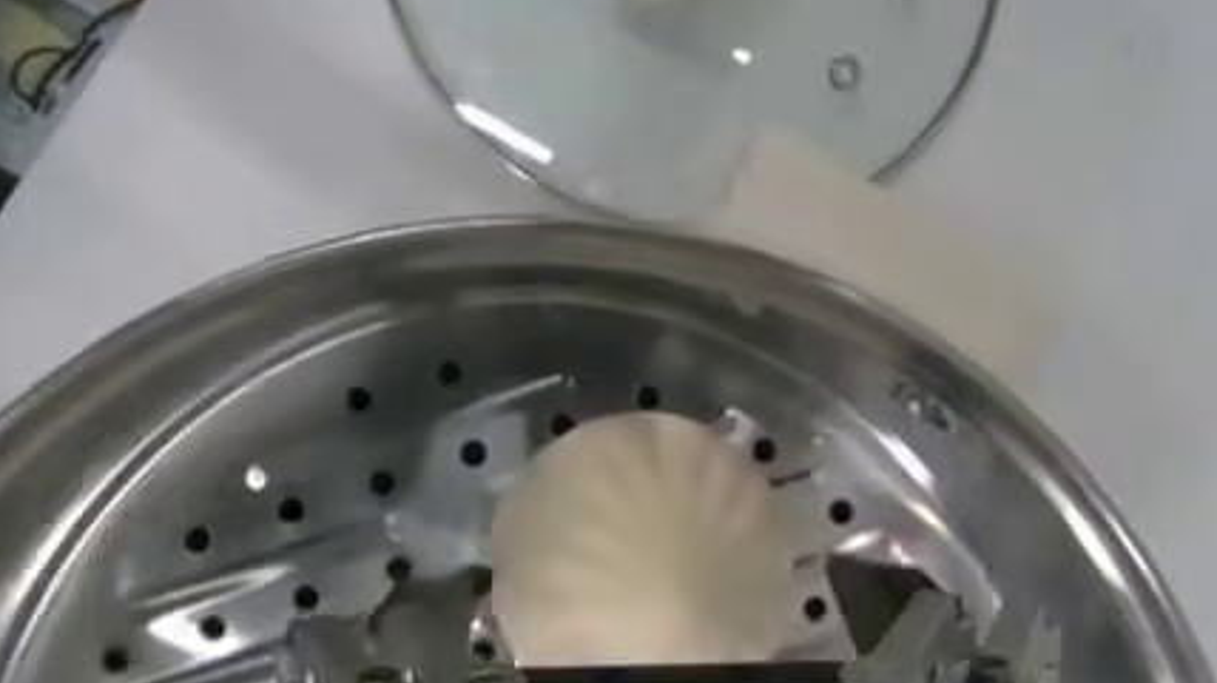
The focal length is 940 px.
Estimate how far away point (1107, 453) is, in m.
0.43
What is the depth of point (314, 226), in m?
0.39
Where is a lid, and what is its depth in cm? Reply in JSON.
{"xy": [612, 81], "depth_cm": 41.2}
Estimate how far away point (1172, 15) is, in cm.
44.9
